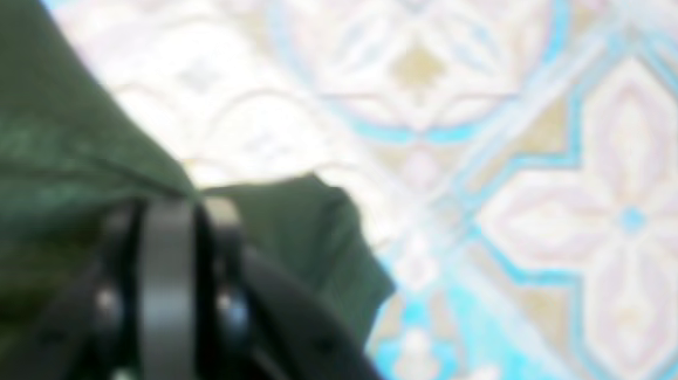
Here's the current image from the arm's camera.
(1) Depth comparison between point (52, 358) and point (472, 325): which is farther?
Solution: Point (472, 325)
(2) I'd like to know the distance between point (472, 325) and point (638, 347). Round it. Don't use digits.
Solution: Five centimetres
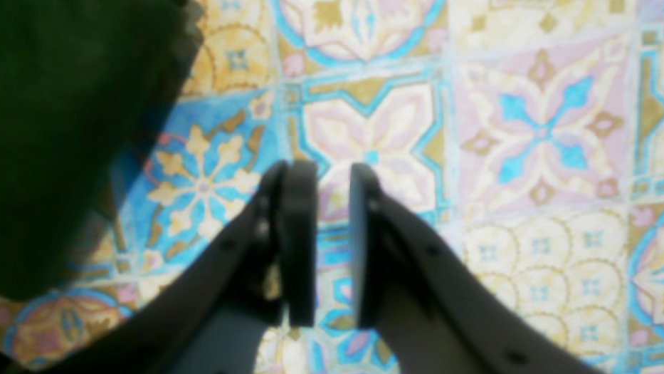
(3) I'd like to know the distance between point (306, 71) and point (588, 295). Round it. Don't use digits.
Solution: Twenty centimetres
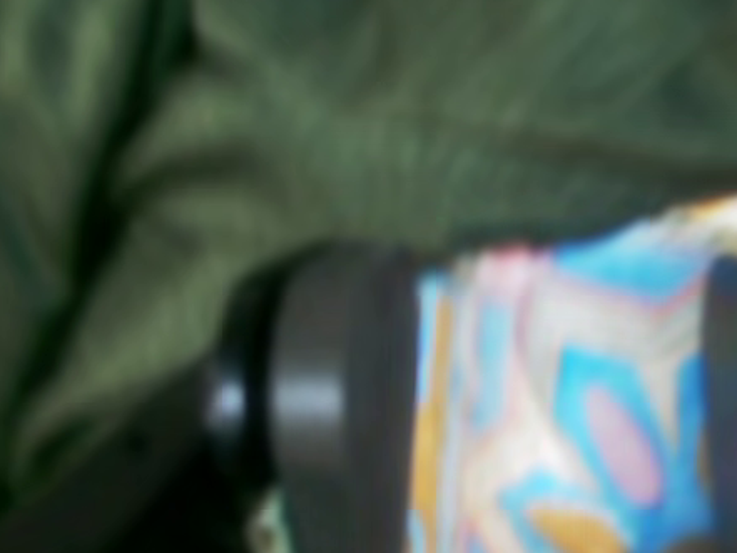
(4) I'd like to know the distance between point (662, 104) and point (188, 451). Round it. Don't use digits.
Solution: Six centimetres
